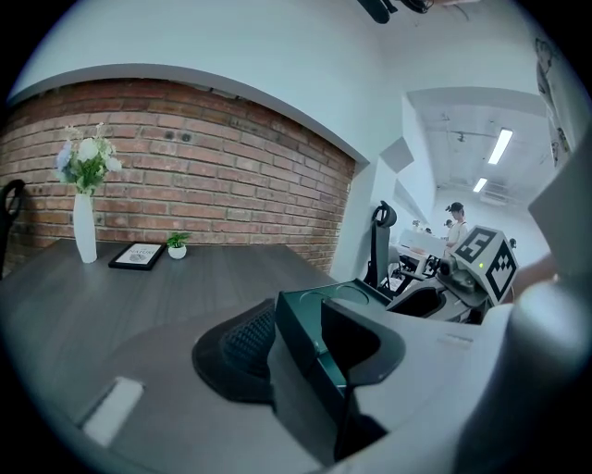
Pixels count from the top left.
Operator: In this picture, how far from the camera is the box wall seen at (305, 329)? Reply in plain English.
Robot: In camera coordinates, the box wall seen at (305, 329) has a depth of 0.183 m.
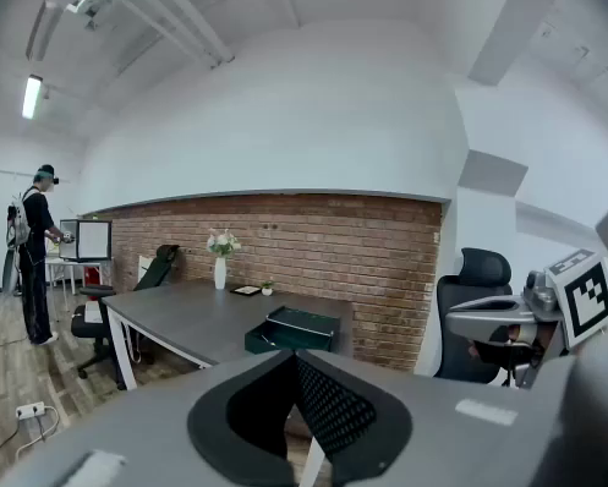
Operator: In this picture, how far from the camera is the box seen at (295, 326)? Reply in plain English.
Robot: In camera coordinates, the box seen at (295, 326) has a depth of 0.565 m.
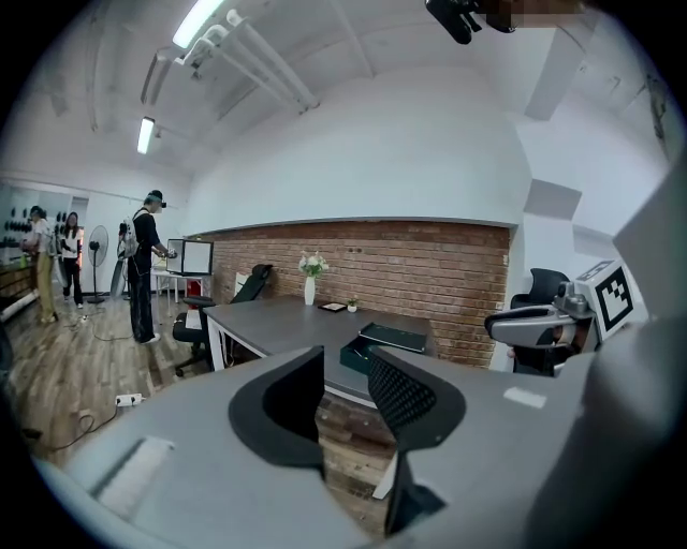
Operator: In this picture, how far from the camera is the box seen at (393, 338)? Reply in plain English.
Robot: In camera coordinates, the box seen at (393, 338) has a depth of 0.564 m.
